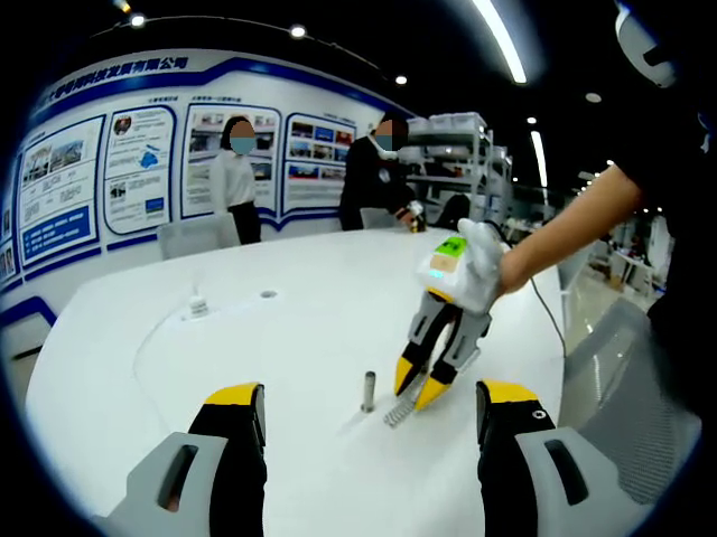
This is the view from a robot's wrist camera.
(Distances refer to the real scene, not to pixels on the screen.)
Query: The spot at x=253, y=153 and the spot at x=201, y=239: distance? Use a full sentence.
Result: The real-world distance between the spot at x=253, y=153 and the spot at x=201, y=239 is approximately 1.38 metres.
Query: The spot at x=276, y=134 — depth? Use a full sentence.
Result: The spot at x=276, y=134 has a depth from the camera of 1.90 metres.
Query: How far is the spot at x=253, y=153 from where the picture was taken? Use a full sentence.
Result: The camera is separated from the spot at x=253, y=153 by 1.81 metres.
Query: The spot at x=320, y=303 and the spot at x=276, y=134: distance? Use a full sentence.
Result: Measured point to point, the spot at x=320, y=303 and the spot at x=276, y=134 are 2.14 metres apart.
